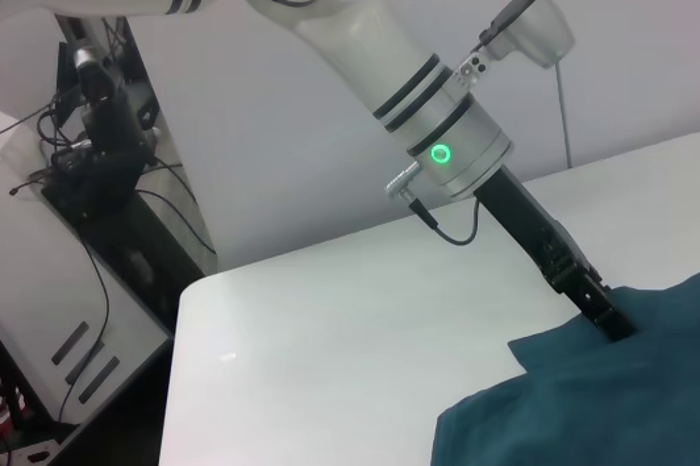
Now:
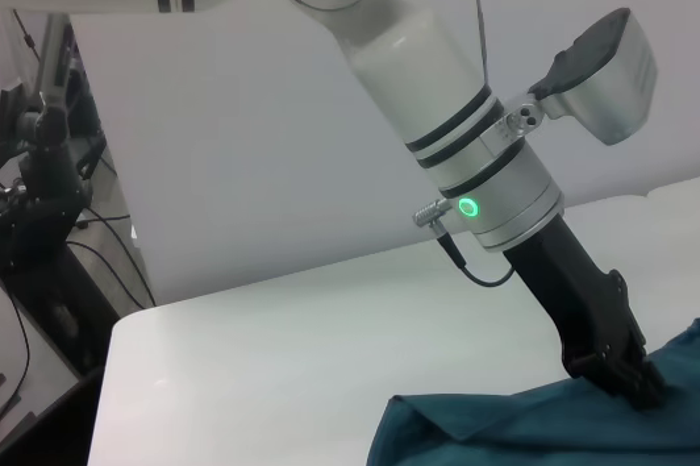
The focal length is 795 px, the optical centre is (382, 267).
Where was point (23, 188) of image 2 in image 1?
[88, 143]
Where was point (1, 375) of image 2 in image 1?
[84, 323]
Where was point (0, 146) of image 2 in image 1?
[63, 99]
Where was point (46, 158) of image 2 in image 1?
[107, 110]
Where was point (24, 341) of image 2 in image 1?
[102, 290]
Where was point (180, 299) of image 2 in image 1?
[244, 262]
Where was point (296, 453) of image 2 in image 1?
[363, 435]
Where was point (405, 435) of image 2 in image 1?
[473, 416]
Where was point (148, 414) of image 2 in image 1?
[216, 390]
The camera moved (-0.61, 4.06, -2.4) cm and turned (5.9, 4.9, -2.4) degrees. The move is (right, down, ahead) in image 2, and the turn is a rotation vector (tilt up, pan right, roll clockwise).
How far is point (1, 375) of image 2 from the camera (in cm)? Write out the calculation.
Same point in image 1: (84, 323)
Lens distortion: small
With the camera's turn undone = (84, 323) rotated by (-5.9, -4.9, 2.4) degrees = (-5, 395)
Shift in y = 395 - 375 = 20 px
Pixels from centre = 395 - 267 = 128 px
Depth = (focal length * move down - pixels from centre * move ahead) / shift = (795 * 4.06 - 128 * (-2.4)) / 20 = (3227.7 - (-307.2)) / 20 = 3534.9 / 20 = 176.7 cm
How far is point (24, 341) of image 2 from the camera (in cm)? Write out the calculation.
Same point in image 1: (102, 290)
Lens distortion: small
With the camera's turn undone = (102, 290) rotated by (-5.9, -4.9, 2.4) degrees = (18, 361)
Shift in y = 361 - 341 = 20 px
Pixels from centre = 361 - 267 = 94 px
Depth = (focal length * move down - pixels from centre * move ahead) / shift = (795 * 4.06 - 94 * (-2.4)) / 20 = (3227.7 - (-225.6)) / 20 = 3453.3 / 20 = 172.7 cm
